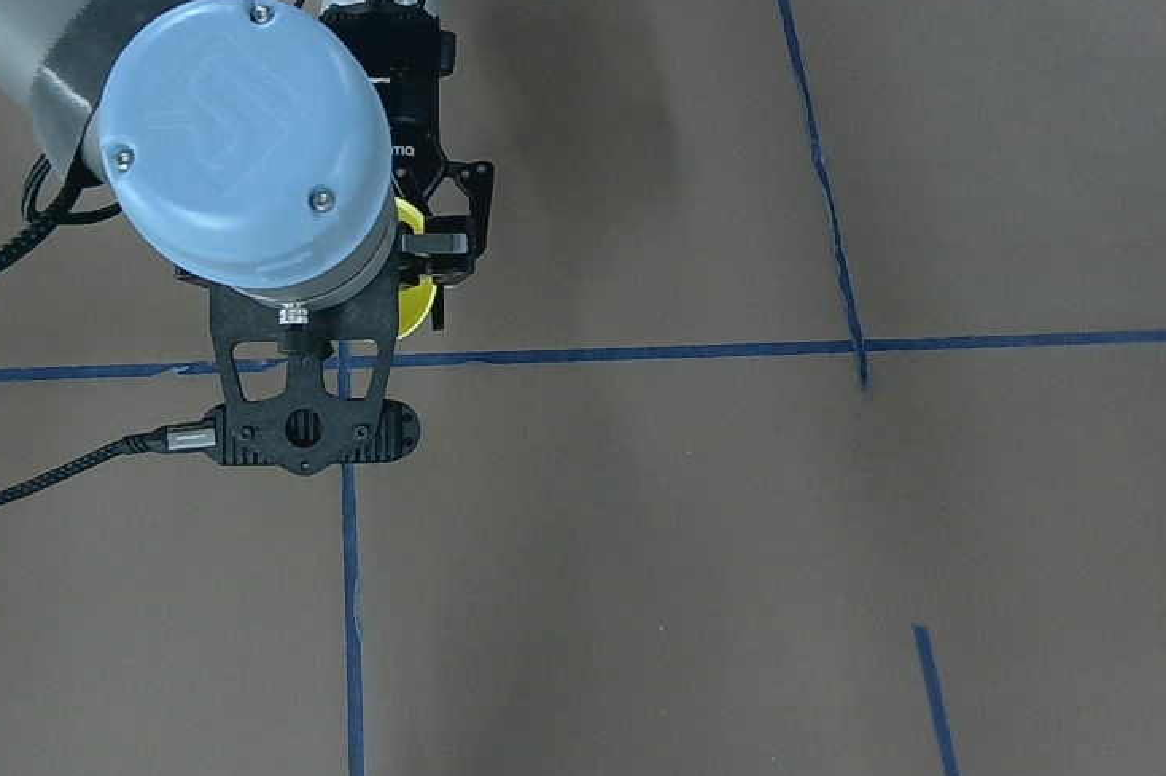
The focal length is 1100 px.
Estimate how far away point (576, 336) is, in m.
0.851
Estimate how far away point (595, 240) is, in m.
0.886
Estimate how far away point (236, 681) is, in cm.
74.2
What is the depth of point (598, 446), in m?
0.815
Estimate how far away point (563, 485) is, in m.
0.807
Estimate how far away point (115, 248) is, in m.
0.862
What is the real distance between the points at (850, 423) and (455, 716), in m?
0.367
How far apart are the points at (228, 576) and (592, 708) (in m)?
0.266
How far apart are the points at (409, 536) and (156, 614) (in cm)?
18.2
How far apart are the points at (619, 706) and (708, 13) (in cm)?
58.0
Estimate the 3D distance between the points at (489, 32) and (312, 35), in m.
0.689
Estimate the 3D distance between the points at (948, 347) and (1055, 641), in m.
0.218
